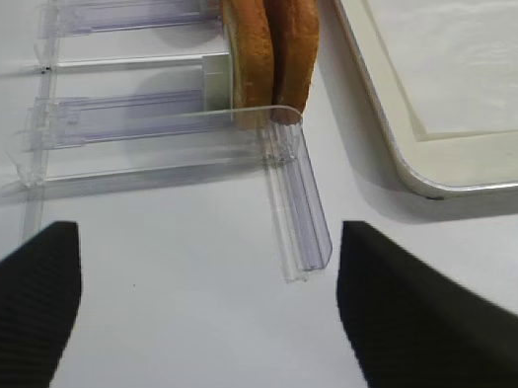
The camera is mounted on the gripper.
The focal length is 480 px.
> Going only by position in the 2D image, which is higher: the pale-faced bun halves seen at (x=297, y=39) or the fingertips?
the pale-faced bun halves seen at (x=297, y=39)
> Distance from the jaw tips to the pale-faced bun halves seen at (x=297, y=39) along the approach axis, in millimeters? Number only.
160
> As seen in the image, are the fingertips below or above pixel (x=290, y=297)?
above
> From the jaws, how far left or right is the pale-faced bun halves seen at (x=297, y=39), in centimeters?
right 4.9
